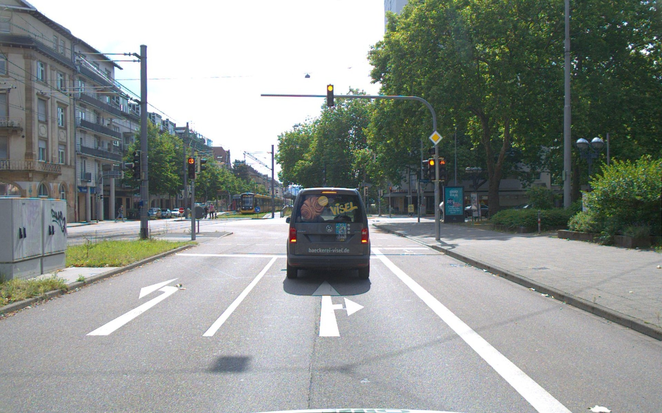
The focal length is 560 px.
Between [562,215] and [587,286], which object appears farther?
[562,215]

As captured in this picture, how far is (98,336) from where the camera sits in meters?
6.42

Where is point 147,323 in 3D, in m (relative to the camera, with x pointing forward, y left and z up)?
(7.20, 2.44, -1.48)

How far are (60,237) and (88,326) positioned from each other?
553 centimetres

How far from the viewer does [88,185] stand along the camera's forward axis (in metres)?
62.6

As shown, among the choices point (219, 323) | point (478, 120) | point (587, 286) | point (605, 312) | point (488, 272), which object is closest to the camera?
point (219, 323)

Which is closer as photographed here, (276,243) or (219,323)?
(219,323)

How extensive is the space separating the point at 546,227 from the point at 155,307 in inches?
788

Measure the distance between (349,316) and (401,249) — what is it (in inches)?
453

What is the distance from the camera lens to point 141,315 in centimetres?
771

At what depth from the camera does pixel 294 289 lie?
9.98m

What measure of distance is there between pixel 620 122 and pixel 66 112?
50778mm

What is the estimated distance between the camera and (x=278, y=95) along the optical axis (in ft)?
72.8

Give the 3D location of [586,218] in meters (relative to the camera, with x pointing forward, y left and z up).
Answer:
(18.72, -8.41, -0.48)

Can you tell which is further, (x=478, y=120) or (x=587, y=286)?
(x=478, y=120)

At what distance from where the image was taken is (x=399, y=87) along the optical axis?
42205 millimetres

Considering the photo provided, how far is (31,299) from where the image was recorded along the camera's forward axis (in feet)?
27.3

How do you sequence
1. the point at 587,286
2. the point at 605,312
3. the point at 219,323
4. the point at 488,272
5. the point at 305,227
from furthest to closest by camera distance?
the point at 488,272, the point at 305,227, the point at 587,286, the point at 605,312, the point at 219,323

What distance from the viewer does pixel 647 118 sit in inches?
1494

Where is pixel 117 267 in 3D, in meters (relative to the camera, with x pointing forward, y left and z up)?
(12.30, 4.85, -1.35)

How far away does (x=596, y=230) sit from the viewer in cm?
1823

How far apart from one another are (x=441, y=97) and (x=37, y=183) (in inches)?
1484

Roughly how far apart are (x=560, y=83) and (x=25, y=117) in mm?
44552
